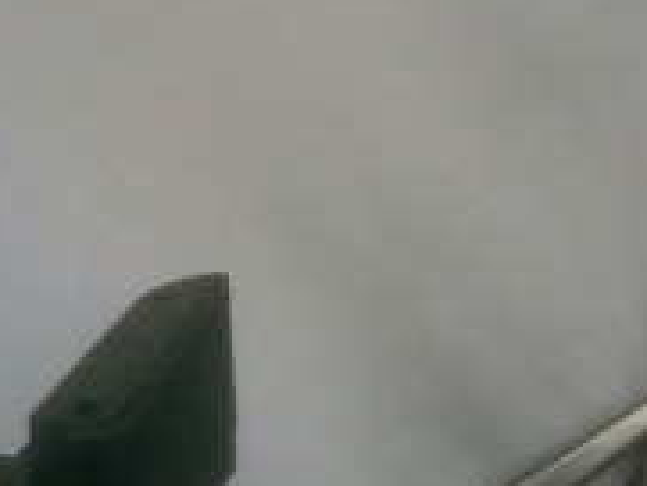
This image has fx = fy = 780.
Prompt: Kindly provide the distance between point column 305, row 462 and point column 616, row 198. In inches, please. Reply in plain English.
Response: Taking depth into account, point column 305, row 462 and point column 616, row 198 are 3.4 inches apart.

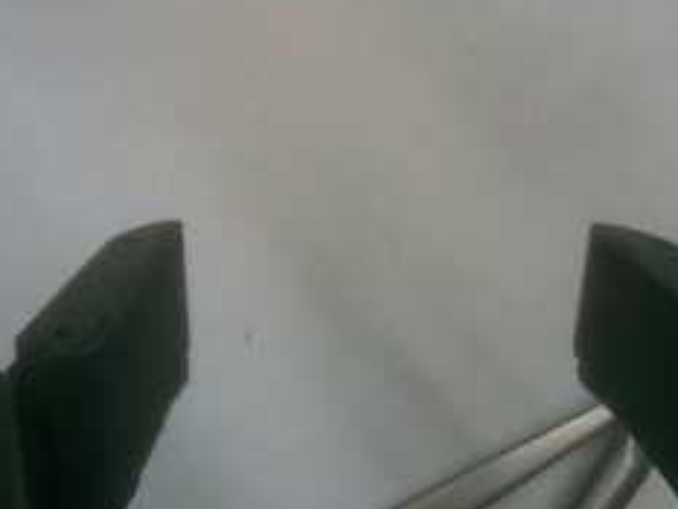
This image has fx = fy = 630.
Prompt: Kindly provide the distance between point column 333, row 501 and point column 292, row 59. In inches, please. Reply in plain English.
Response: Taking depth into account, point column 333, row 501 and point column 292, row 59 are 4.9 inches apart.

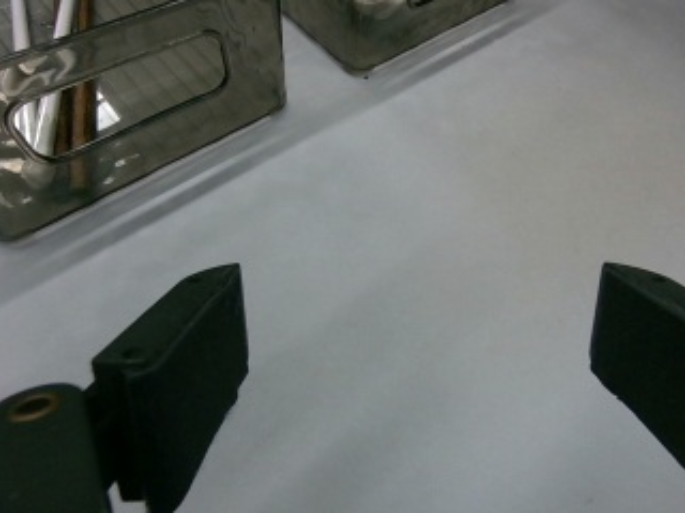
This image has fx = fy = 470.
Prompt: Kindly provide the distance between point column 403, row 372 and point column 358, row 392. In inches, please. Reply in plain English.
Response: Taking depth into account, point column 403, row 372 and point column 358, row 392 are 0.8 inches apart.

